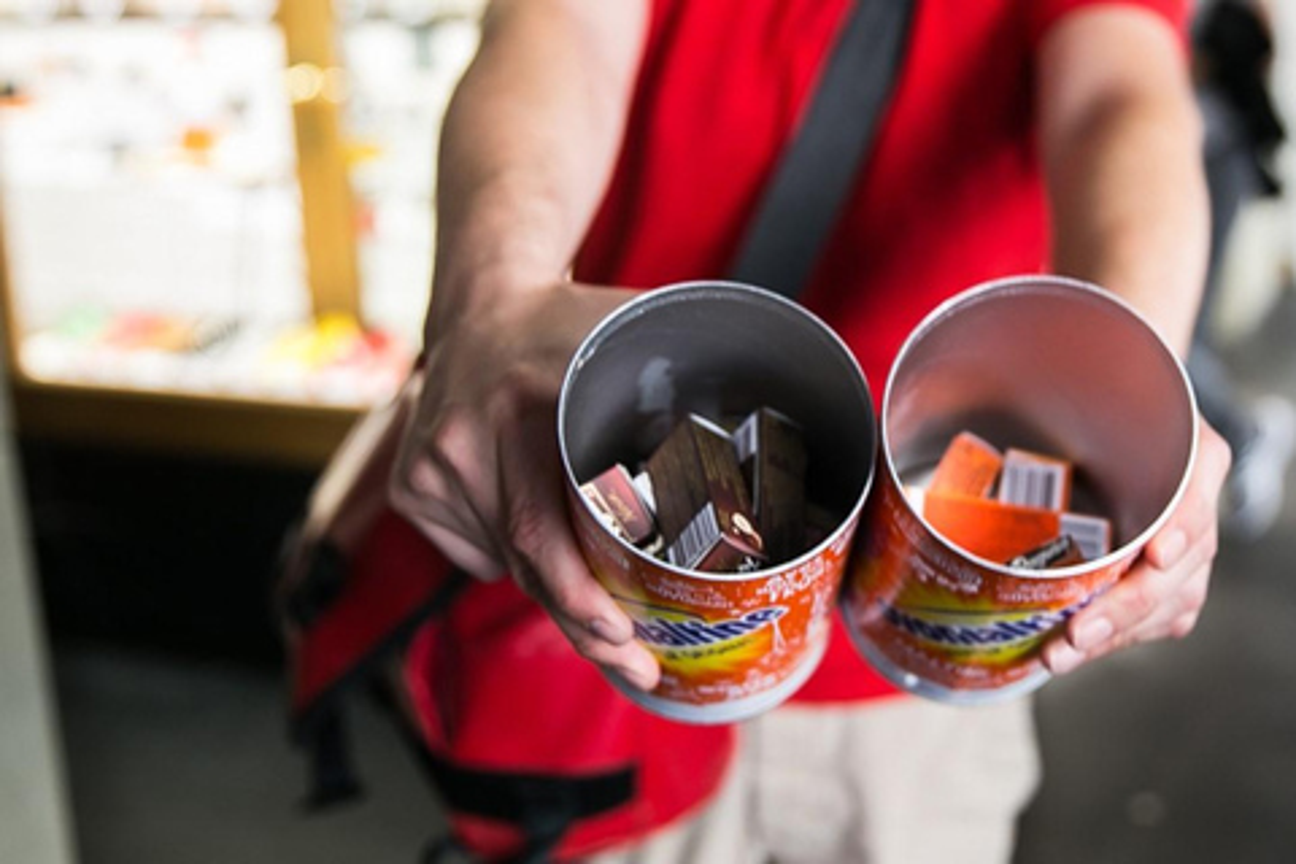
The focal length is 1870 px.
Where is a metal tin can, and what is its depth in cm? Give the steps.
Location: (716, 379)
Edge pixels: (706, 282), (733, 719)
Size in pixels = √((733 - 706)² + (719 - 282)²) = 438 px
Real size ≈ 13.5 cm
Depth = focal length × real size / size in pixels = 1870 × 13.5 / 438 = 57.6 cm
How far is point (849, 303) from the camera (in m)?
0.778
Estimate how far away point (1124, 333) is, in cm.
57.5
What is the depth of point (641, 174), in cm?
79.0
